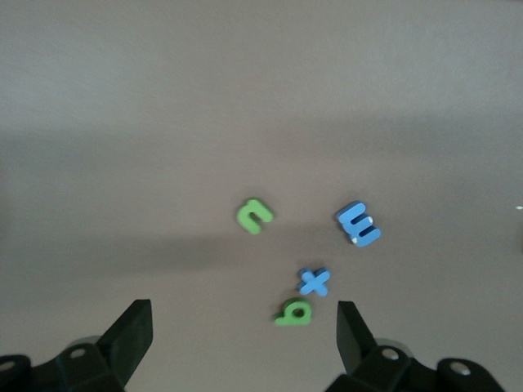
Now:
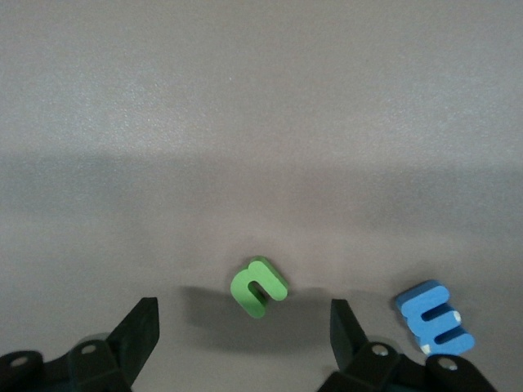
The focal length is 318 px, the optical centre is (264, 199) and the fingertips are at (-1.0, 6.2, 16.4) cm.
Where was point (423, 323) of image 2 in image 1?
[352, 226]
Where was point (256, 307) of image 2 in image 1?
[253, 227]
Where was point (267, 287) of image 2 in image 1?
[260, 215]
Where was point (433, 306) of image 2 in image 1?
[357, 215]
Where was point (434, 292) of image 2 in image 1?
[357, 207]
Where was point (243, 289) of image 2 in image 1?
[244, 217]
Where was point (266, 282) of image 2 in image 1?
[259, 212]
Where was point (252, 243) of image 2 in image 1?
[248, 190]
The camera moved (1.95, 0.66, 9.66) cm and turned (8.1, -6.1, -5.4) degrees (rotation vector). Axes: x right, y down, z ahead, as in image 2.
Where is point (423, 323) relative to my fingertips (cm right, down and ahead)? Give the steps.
In image 1: (352, 226)
Lens distortion: small
With the camera's turn undone = (352, 226) rotated by (-8.1, 6.1, 5.4) degrees = (387, 284)
Parallax in y = 284 - 323 = -39 px
Pixels from centre = 284 - 199 = 85 px
Depth = (focal length × move down - pixels from centre × move ahead) / parallax = (318 × 0.66 - 85 × 9.66) / (-39) = (209.88 - 821.1) / (-39) = -611.22 / (-39) = 15.7 cm
Right of the camera ≈ 8.0 cm
Down from the camera ≈ 6.2 cm
Offset = (right, down, depth) - fingertips = (8.0, 6.2, 15.7) - (-1.0, 6.2, 16.4) = (9.0, 0.0, -0.7) cm
If I closed now, would that point be between the fingertips? no
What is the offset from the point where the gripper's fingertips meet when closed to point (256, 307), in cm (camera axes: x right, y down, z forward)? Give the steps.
In image 1: (253, 227)
Lens distortion: small
With the camera's turn undone = (253, 227) rotated by (-8.1, 6.1, 5.4) degrees = (282, 274)
Parallax in y = 274 - 307 = -33 px
Pixels from centre = 274 - 199 = 75 px
Depth = (focal length × move down - pixels from centre × move ahead) / parallax = (318 × 0.66 - 75 × 9.66) / (-33) = (209.88 - 724.5) / (-33) = -514.62 / (-33) = 15.6 cm
Right of the camera = (x - centre x) × depth / focal length = (256 - 264) × 15.6 / 318 = -0.4 cm
Down from the camera = (y - centre y) × depth / focal length = (307 - 199) × 15.6 / 318 = 5.3 cm
Offset = (right, down, depth) - fingertips = (-0.4, 5.3, 15.6) - (-1.0, 6.2, 16.4) = (0.6, -0.9, -0.8) cm
If I closed now, would that point be between the fingertips? yes
